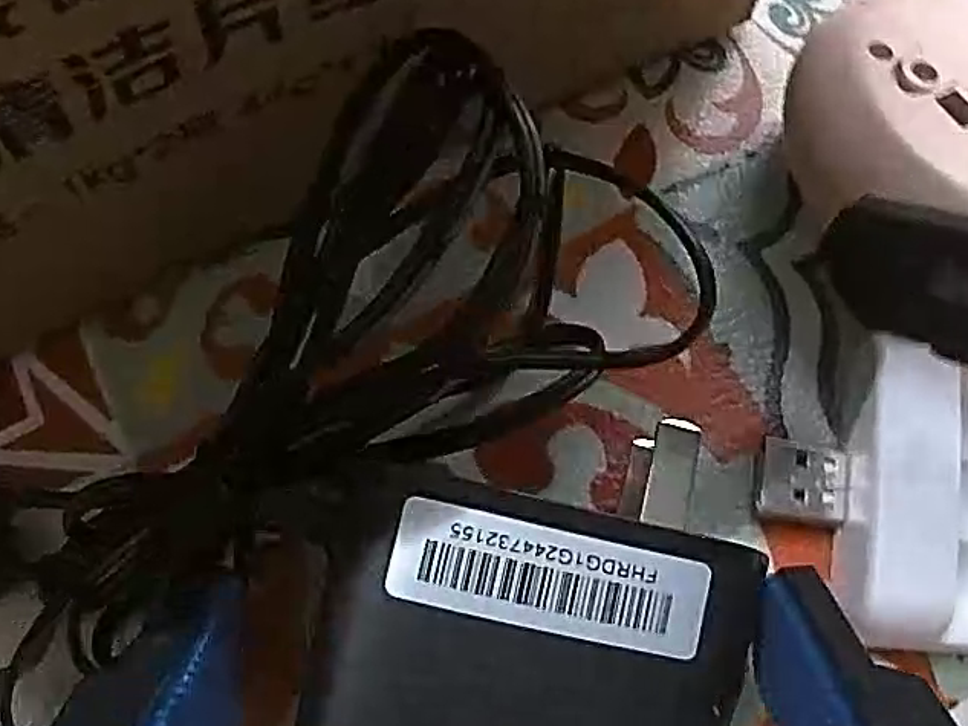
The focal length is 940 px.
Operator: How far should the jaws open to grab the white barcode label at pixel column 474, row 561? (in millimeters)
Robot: 12 mm
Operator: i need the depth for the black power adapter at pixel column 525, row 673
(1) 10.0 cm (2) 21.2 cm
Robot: (1) 10.0 cm
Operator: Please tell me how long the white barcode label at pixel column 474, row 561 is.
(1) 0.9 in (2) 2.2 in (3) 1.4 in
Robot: (3) 1.4 in
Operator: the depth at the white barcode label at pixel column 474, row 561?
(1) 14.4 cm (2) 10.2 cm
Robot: (2) 10.2 cm
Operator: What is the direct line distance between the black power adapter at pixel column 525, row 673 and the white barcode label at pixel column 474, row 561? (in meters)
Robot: 0.014 m
